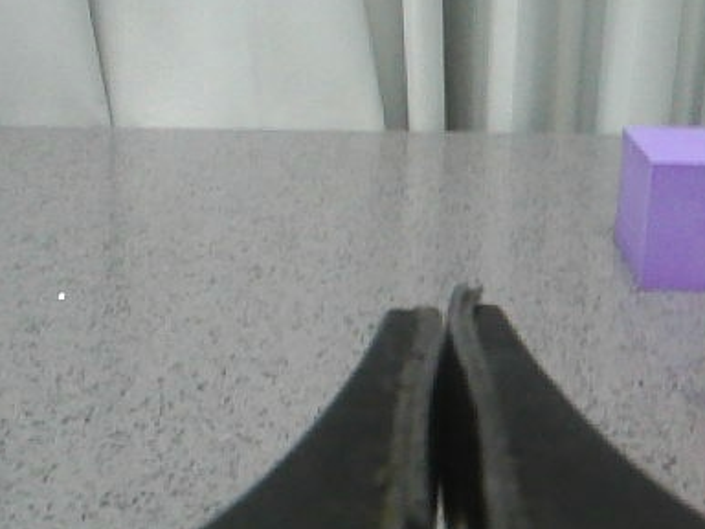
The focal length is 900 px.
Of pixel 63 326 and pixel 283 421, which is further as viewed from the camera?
pixel 63 326

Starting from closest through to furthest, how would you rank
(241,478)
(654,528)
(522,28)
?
1. (654,528)
2. (241,478)
3. (522,28)

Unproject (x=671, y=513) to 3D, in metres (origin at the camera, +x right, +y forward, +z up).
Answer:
(0.024, 0.068, -0.019)

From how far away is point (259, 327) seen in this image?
0.374 meters

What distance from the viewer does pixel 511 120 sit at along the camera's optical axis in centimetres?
65.1

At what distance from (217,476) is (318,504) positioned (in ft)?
0.733

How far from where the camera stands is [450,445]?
101mm

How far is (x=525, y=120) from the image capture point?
25.97 inches

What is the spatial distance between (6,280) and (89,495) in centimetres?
17.1

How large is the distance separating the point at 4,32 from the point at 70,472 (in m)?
0.435

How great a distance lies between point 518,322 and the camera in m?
0.370

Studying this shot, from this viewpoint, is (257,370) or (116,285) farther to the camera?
(116,285)

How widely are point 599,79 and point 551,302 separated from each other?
0.317 m

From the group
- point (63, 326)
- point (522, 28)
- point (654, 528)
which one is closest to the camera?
point (654, 528)

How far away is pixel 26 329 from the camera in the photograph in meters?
0.379

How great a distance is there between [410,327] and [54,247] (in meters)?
0.381

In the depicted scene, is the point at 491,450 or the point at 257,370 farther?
the point at 257,370

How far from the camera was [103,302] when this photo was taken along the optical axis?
1.311 ft

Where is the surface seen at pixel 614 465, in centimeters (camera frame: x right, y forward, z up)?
(2.2, 7.6, -1.7)

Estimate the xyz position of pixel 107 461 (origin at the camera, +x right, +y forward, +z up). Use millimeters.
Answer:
(-74, 296, -59)

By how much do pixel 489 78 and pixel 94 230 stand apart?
31.3 centimetres

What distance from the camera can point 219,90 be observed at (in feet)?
2.141

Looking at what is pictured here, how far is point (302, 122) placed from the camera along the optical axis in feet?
2.145
